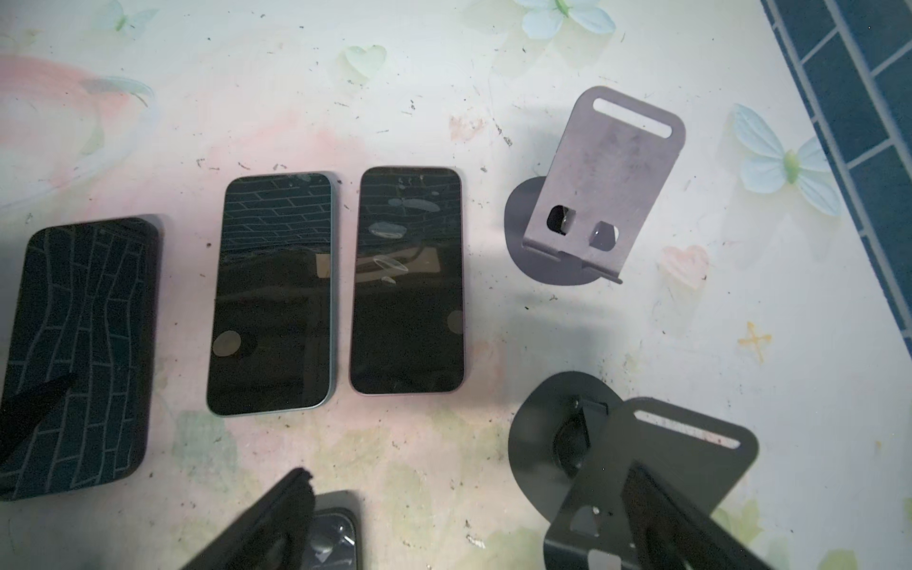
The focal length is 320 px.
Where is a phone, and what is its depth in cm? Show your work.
Pixel: (406, 315)
Opposite edges: (407, 167), (407, 393)
Size in pixels = 393 - 167 = 226 px
Physical size ≈ 14.5 cm
Depth = focal length × physical size / size in pixels = 320 × 14.5 / 226 = 20.5 cm
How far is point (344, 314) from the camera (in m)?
0.21
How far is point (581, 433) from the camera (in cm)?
19.3
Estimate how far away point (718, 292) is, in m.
0.24
